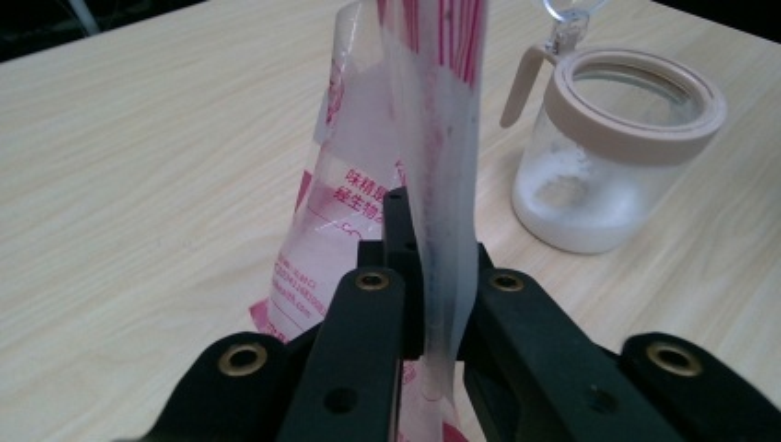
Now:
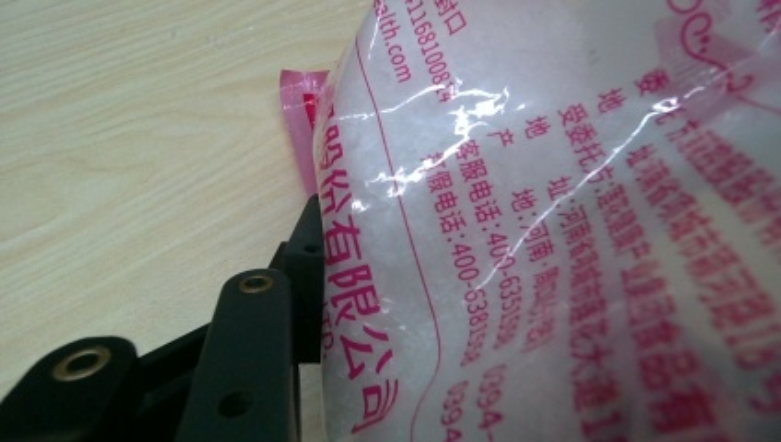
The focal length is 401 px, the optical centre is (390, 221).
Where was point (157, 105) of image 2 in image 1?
[155, 304]
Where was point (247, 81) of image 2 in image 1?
[217, 277]
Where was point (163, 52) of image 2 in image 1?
[153, 260]
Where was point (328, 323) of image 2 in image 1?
out of view
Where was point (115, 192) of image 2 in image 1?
[135, 377]
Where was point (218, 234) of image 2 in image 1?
hidden
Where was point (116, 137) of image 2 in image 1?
[129, 334]
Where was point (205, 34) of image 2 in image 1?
[182, 240]
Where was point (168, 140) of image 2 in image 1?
[167, 332]
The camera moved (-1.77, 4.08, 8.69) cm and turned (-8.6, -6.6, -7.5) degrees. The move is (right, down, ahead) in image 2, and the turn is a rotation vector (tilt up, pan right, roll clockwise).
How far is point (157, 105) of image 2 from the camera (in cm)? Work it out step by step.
Same point in image 1: (155, 304)
Lens distortion: small
With the camera's turn undone = (155, 304) rotated by (8.6, 6.6, 7.5) degrees = (212, 214)
Parallax in y = 214 - 105 = 109 px
Pixels from centre = 214 - 221 = -7 px
Depth = (focal length * move down - pixels from centre * move ahead) / parallax = (401 * 4.08 - (-7) * 8.69) / 109 = (1636.08 - (-60.83)) / 109 = 1696.91 / 109 = 15.6 cm
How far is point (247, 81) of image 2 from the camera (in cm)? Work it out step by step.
Same point in image 1: (217, 277)
Lens distortion: small
With the camera's turn undone = (217, 277) rotated by (8.6, 6.6, 7.5) degrees = (269, 197)
Parallax in y = 197 - 81 = 116 px
Pixels from centre = 197 - 221 = -24 px
Depth = (focal length * move down - pixels from centre * move ahead) / parallax = (401 * 4.08 - (-24) * 8.69) / 116 = (1636.08 - (-208.56)) / 116 = 1844.64 / 116 = 15.9 cm
